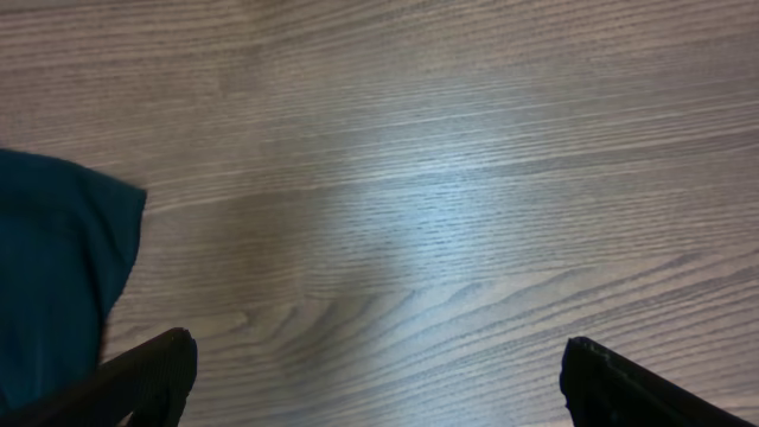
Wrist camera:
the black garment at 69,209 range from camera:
0.284 m
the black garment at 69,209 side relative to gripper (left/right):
left
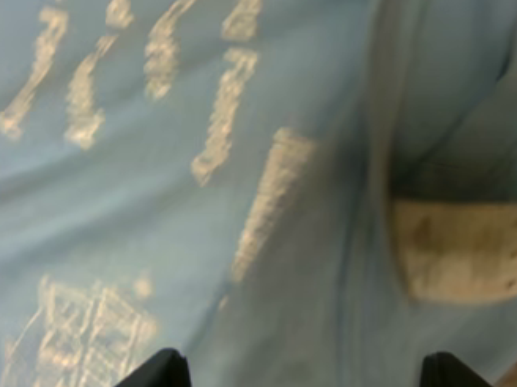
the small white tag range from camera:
0.137 m
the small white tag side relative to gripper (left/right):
right
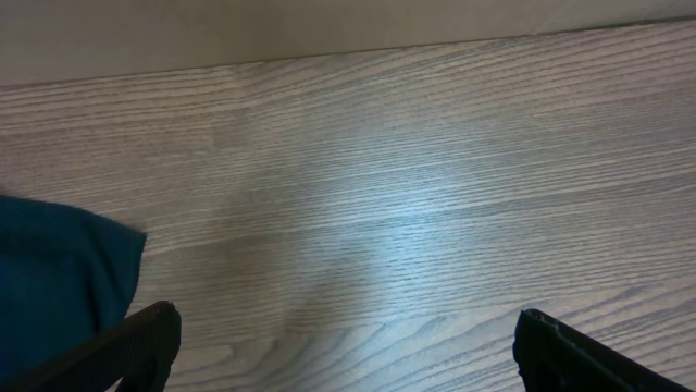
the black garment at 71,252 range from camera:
0.294 m
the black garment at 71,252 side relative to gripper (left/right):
left
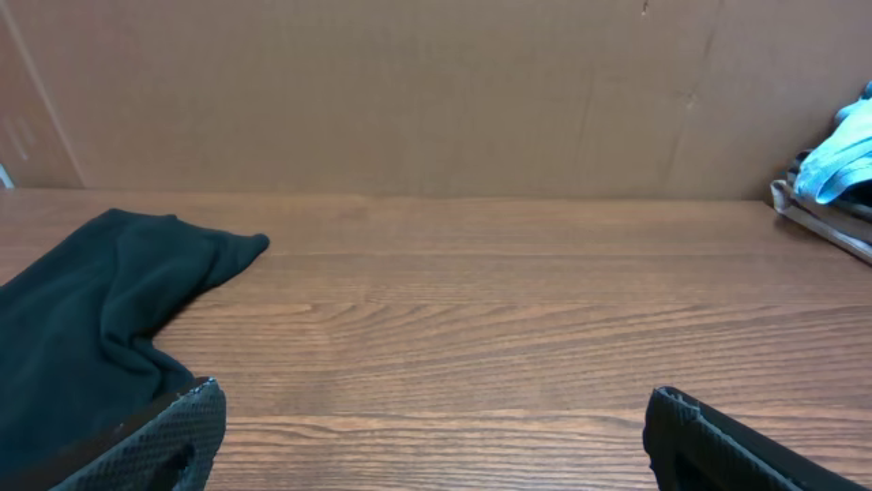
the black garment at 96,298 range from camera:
0.350 m
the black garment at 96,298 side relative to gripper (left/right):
left
